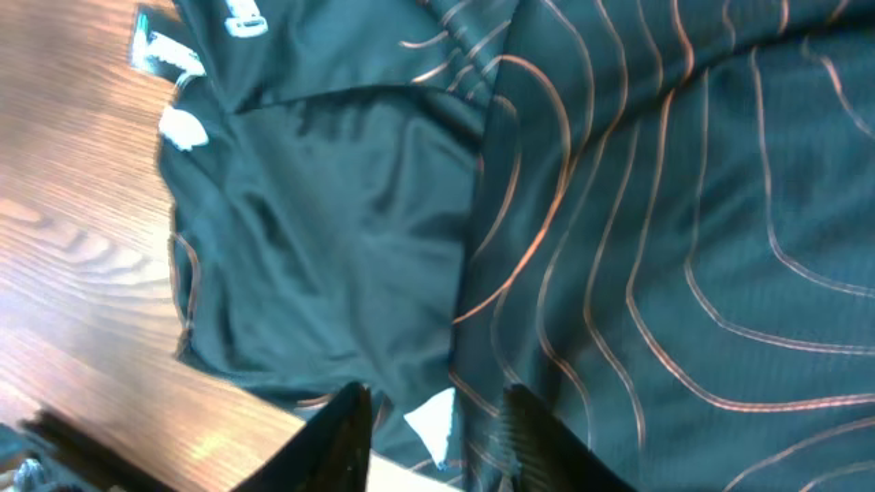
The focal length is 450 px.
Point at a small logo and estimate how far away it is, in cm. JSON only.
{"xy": [244, 25], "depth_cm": 17.9}
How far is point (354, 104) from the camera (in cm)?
18.0
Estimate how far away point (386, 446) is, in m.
0.235
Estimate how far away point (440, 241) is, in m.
0.187
